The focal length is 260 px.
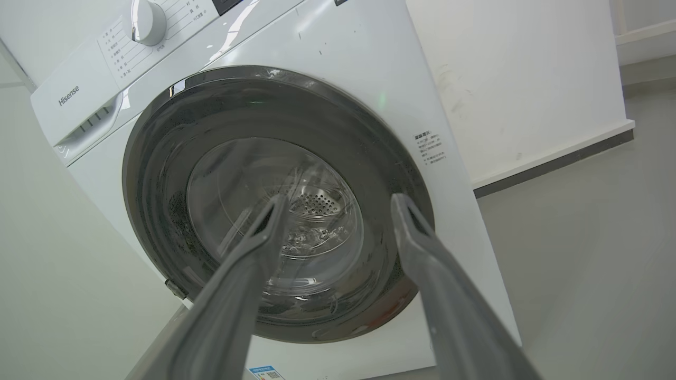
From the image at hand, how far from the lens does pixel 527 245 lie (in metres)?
0.717

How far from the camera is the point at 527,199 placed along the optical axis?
2.838ft

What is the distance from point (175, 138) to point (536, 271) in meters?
0.833

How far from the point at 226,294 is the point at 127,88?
0.486m

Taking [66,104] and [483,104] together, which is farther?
[483,104]

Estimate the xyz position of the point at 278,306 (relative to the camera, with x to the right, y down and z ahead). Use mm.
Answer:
(-114, 235, 515)

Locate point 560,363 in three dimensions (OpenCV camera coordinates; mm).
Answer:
(419, 327, 459)

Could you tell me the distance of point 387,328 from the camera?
511mm

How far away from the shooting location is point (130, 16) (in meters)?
0.367

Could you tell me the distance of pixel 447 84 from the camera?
0.849m

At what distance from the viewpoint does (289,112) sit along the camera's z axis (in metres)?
0.322

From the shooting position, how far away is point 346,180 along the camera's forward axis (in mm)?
367

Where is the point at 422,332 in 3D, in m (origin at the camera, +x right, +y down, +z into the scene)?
(0.170, 0.282, 0.504)

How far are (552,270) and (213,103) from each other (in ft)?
2.647

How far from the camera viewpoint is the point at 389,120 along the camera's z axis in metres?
0.346

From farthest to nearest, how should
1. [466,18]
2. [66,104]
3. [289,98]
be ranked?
[466,18], [66,104], [289,98]

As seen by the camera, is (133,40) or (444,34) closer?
(133,40)

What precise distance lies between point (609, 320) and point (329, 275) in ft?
1.806

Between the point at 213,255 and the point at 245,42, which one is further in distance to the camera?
the point at 213,255

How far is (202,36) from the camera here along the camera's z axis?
35.5cm

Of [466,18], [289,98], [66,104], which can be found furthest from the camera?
[466,18]

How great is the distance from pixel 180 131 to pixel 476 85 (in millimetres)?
859

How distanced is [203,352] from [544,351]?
2.219ft
